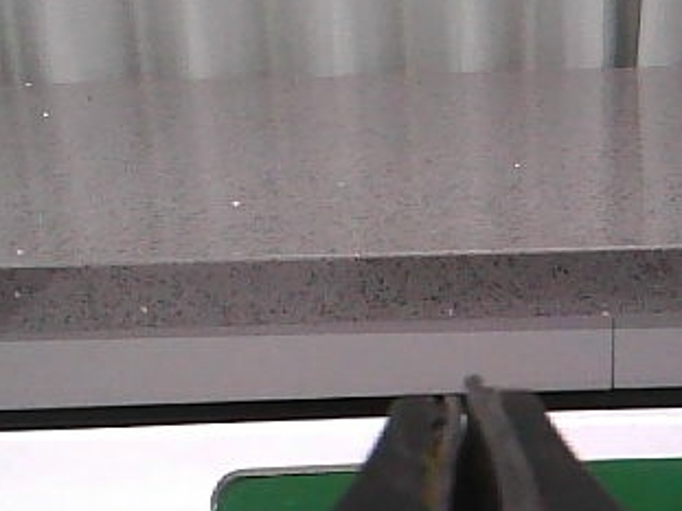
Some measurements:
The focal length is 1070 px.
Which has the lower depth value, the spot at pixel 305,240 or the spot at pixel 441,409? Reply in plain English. The spot at pixel 441,409 is in front.
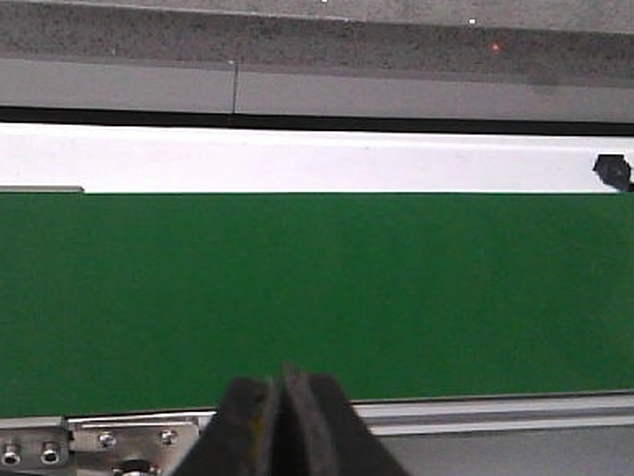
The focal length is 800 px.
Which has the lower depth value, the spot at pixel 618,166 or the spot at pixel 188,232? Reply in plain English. The spot at pixel 188,232 is in front.
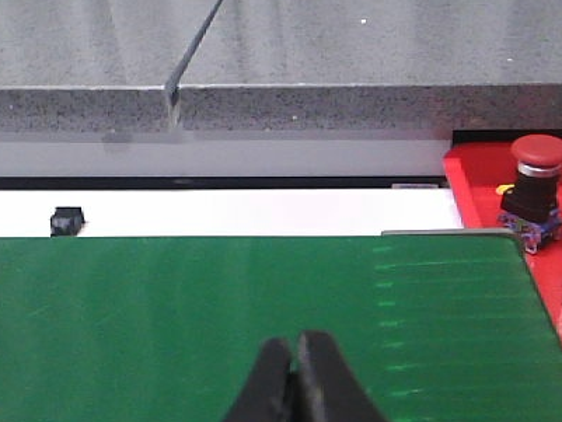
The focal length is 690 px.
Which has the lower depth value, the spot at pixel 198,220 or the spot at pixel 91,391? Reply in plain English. The spot at pixel 91,391 is in front.
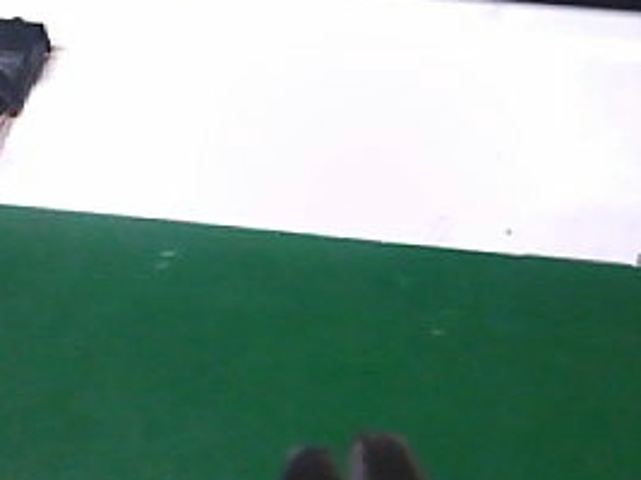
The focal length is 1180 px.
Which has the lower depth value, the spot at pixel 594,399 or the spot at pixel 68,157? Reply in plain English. The spot at pixel 594,399 is in front.
